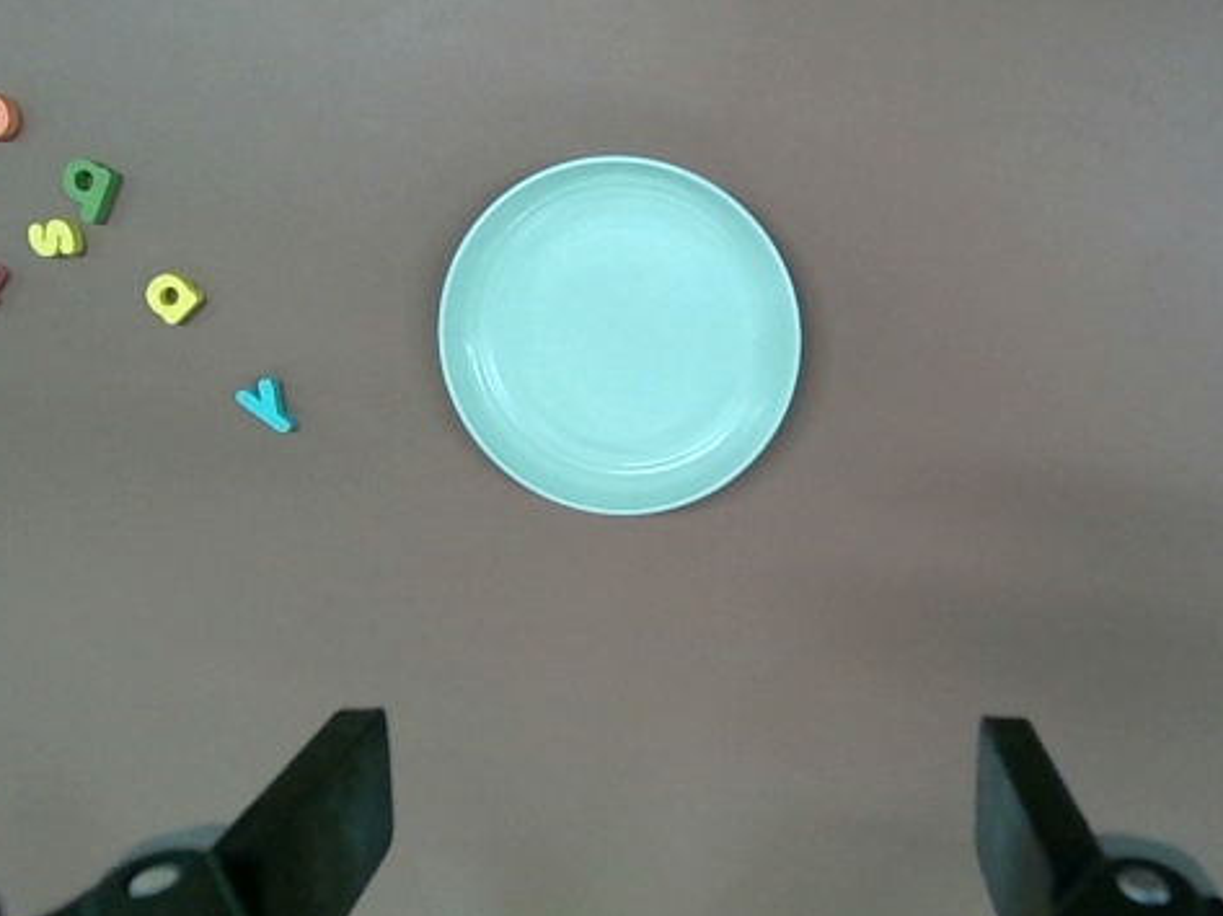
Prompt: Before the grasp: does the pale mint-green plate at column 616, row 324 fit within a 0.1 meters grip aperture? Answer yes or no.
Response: no

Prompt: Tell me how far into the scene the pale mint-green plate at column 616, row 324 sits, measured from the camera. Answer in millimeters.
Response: Estimated at 568 millimeters.

